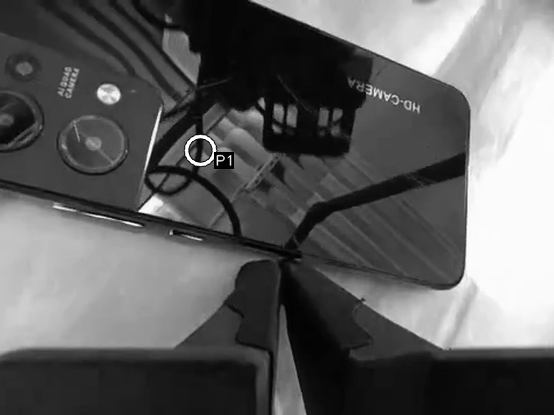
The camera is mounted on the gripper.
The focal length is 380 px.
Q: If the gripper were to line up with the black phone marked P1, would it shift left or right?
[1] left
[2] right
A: [1]
